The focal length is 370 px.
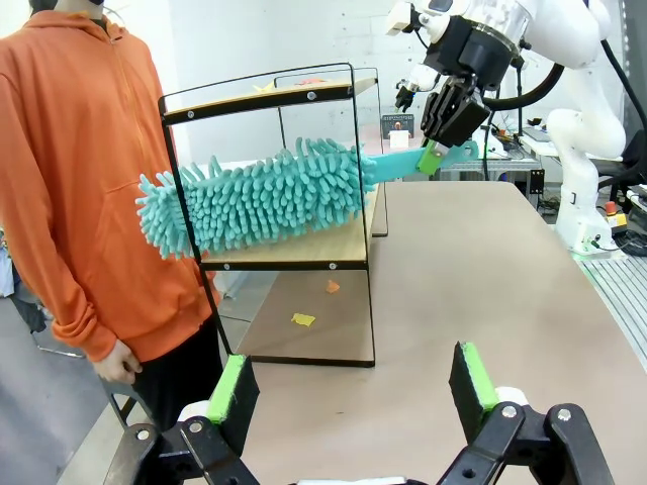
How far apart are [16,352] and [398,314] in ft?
5.58

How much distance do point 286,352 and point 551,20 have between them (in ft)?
1.87

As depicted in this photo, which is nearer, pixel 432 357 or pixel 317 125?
pixel 432 357

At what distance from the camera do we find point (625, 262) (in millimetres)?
800

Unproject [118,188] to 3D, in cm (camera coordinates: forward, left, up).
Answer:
(53.0, 33.7, 9.9)

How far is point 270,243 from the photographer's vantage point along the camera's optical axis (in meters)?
0.45

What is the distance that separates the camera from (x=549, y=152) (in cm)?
181.4

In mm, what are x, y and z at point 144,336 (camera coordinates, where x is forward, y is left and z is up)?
(623, 341, -167)

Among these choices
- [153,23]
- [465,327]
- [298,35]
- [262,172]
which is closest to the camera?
[262,172]

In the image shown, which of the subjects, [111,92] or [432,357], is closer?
[432,357]

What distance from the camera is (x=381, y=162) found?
0.40 meters

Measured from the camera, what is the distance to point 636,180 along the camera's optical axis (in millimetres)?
1837

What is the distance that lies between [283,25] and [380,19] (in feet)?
3.12

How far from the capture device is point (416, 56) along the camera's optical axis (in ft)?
10.30

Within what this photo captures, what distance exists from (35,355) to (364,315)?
5.540ft

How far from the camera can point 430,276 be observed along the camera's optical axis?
638mm

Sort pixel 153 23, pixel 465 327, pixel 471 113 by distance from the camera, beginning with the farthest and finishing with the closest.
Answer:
pixel 153 23 → pixel 465 327 → pixel 471 113

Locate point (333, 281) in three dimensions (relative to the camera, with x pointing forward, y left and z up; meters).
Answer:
(0.657, -0.016, -0.059)

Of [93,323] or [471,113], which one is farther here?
[93,323]

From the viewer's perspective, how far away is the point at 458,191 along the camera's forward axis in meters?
1.01

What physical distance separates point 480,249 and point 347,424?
0.48 metres

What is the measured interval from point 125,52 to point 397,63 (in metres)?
3.20

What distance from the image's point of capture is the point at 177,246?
1.372ft
